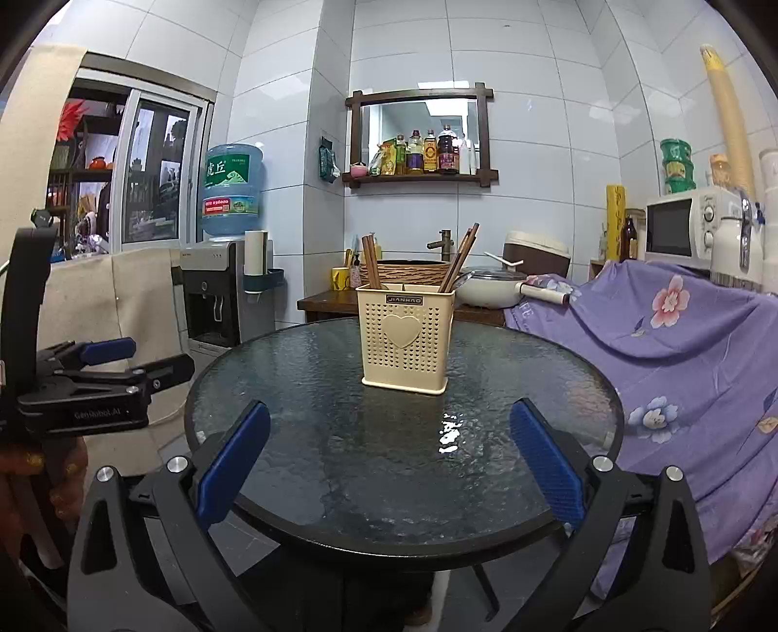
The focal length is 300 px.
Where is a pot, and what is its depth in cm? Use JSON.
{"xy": [491, 287], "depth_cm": 97.2}
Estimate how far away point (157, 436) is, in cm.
93.5
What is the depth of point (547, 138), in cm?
115.4
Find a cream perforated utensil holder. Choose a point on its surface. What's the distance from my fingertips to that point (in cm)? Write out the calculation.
Where the fingertips would meet: at (391, 396), depth ≈ 12.9 cm
Cream perforated utensil holder: at (405, 341), depth ≈ 43.5 cm
Forward = object depth − fingertip depth = 43.5 − 12.9 = 30.6 cm
Right of the fingertips ≈ 2.3 cm
Down from the fingertips ≈ 0.3 cm
Straight-line distance = √(forward² + right² + down²) = √(30.6² + 2.3² + 0.3²) = 30.7 cm
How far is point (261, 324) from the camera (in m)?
1.203
